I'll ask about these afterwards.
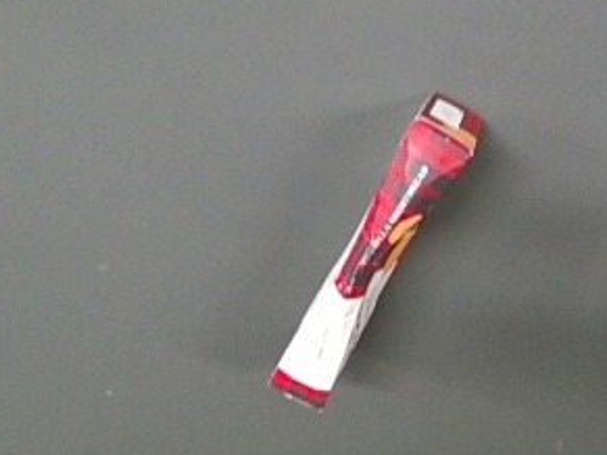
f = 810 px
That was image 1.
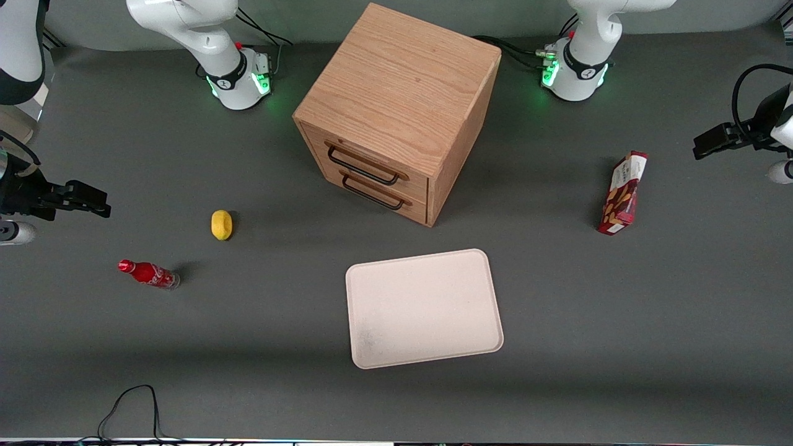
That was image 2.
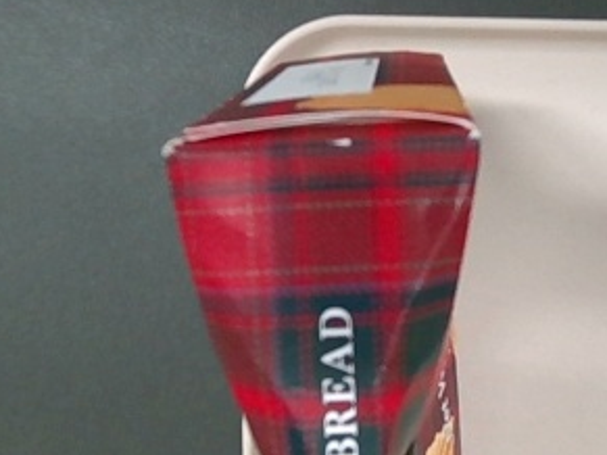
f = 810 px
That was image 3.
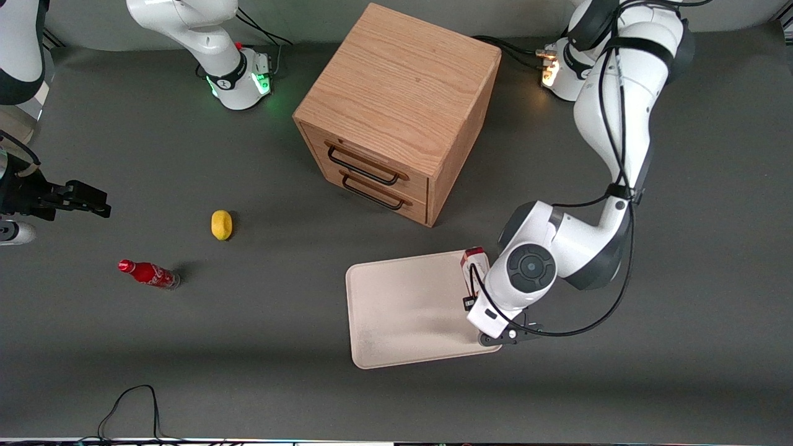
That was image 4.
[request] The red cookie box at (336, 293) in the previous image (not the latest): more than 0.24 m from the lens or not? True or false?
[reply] false
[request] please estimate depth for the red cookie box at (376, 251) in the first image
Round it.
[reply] 0.52 m
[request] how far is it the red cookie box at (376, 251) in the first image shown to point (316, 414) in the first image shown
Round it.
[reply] 0.20 m
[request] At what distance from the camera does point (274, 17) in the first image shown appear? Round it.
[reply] 0.57 m
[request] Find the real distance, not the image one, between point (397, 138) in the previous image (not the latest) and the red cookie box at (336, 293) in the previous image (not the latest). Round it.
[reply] 0.02 m
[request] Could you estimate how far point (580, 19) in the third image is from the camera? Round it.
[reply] 0.24 m
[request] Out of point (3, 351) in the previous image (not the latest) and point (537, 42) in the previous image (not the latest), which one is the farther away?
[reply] point (3, 351) in the previous image (not the latest)
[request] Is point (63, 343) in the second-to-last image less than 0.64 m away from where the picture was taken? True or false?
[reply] true
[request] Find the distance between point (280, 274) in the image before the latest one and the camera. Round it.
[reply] 0.11 m
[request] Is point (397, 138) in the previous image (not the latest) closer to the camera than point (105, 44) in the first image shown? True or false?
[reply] true
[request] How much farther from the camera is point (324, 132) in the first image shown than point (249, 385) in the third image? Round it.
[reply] 0.48 m
